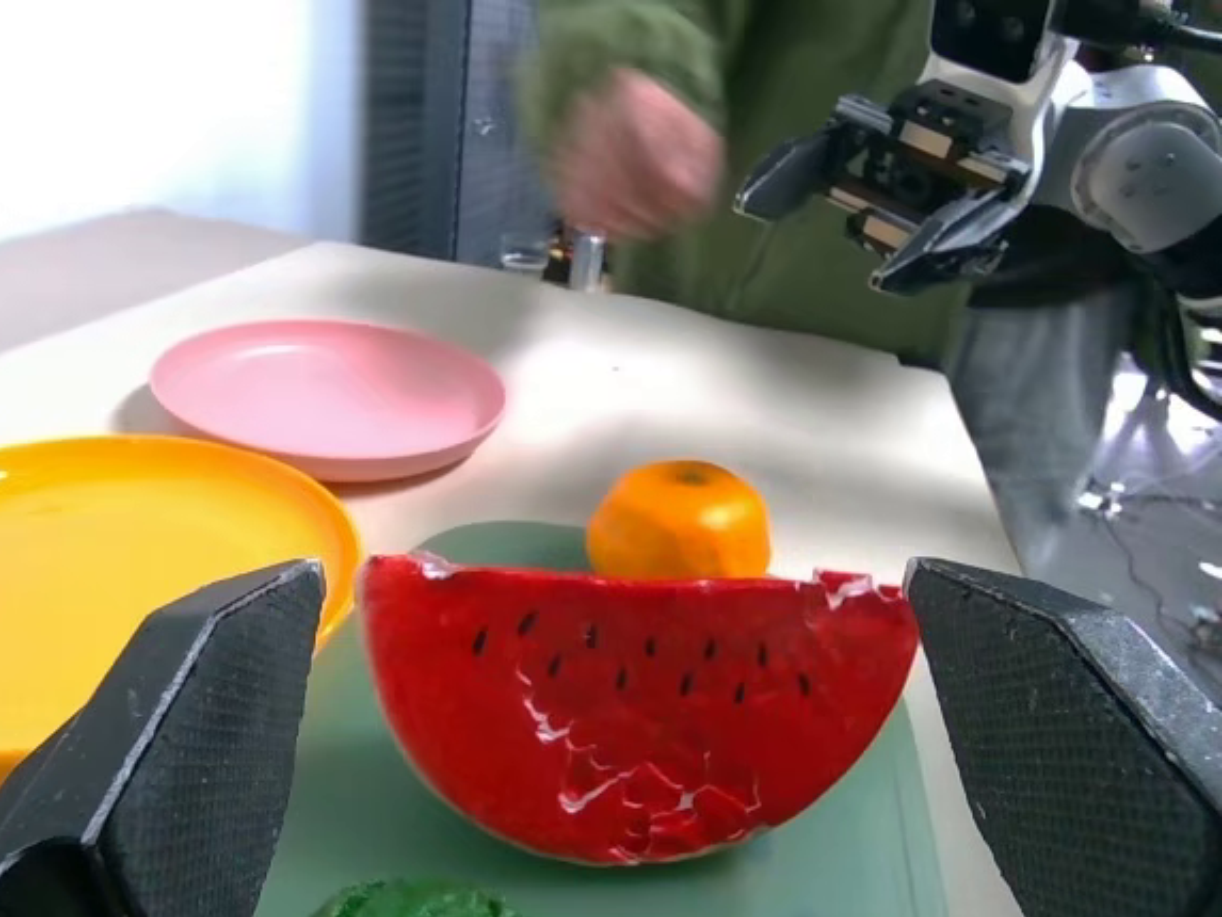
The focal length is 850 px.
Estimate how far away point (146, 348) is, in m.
0.545
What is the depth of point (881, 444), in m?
0.556
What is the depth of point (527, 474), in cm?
45.2
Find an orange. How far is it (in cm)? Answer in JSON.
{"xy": [674, 521], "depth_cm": 32.0}
